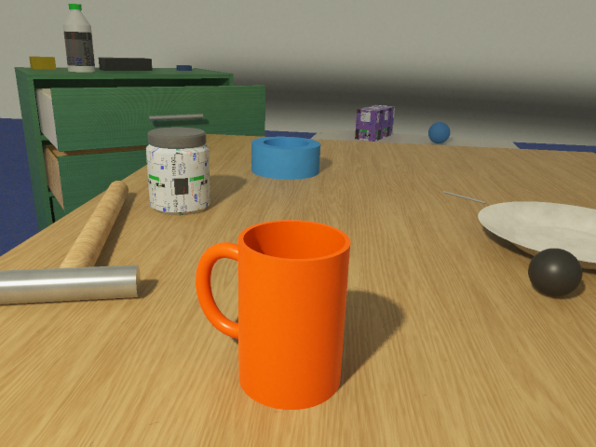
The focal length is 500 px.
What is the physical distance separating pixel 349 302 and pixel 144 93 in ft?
2.88

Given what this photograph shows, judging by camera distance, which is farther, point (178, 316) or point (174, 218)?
point (174, 218)

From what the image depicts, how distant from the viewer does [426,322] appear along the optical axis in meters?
0.40

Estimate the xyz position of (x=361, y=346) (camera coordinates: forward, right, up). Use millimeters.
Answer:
(363, 46, -89)

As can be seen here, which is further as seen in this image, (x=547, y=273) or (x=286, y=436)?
(x=547, y=273)

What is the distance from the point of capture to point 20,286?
391 mm

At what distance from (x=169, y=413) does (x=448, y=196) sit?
56.1 cm

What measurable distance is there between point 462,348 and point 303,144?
559 millimetres

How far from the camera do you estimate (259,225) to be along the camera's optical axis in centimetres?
31.5

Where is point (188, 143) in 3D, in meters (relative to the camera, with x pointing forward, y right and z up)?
(0.593, -0.128, 0.093)

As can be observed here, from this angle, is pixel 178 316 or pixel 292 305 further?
pixel 178 316

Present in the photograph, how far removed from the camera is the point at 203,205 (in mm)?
629

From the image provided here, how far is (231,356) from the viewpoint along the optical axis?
1.137 ft

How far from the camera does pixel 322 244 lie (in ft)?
1.06

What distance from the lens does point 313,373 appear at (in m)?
0.29

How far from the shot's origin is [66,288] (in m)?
0.40

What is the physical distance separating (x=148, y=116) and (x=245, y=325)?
3.045 feet

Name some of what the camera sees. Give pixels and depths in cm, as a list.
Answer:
- mug (284,309): 27.6 cm
- ball (555,272): 42.6 cm
- jar (178,170): 59.5 cm
